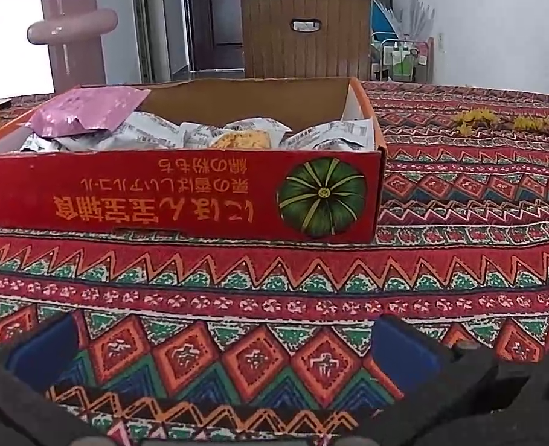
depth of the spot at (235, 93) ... 0.481 m
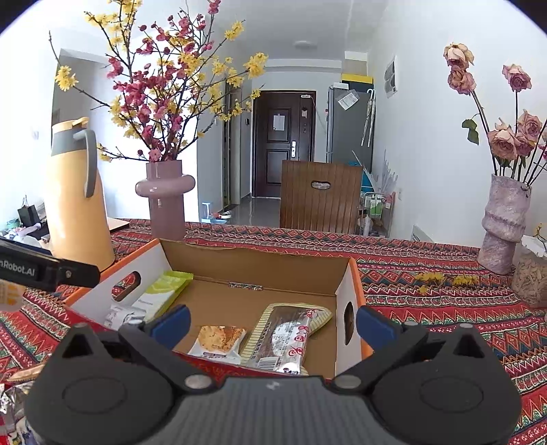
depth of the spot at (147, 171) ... 0.525 m
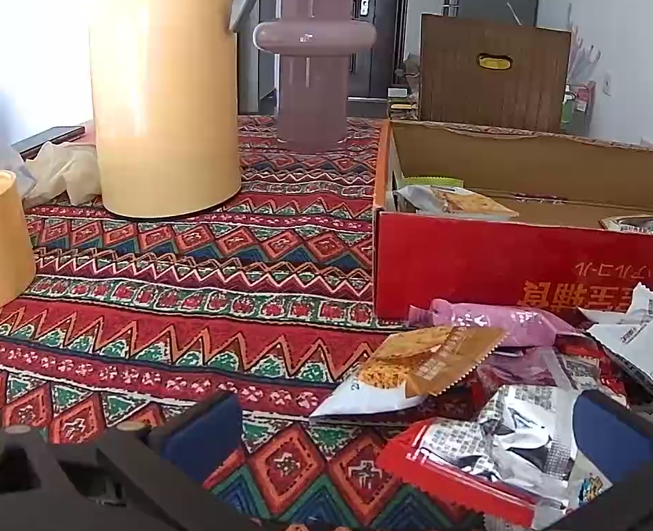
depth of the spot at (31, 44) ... 2.629 m
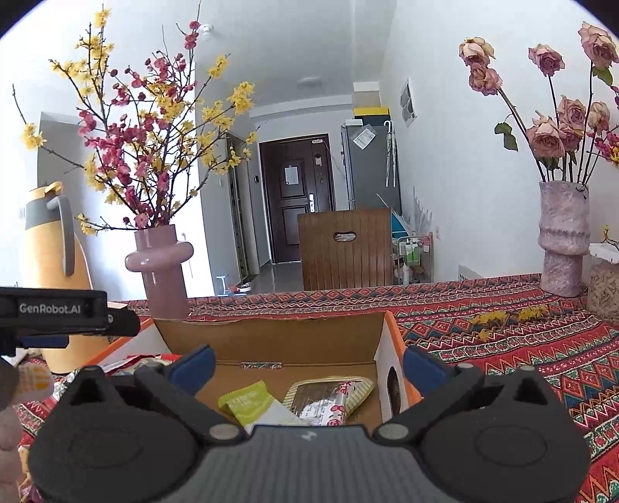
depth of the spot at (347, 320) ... 0.328 m
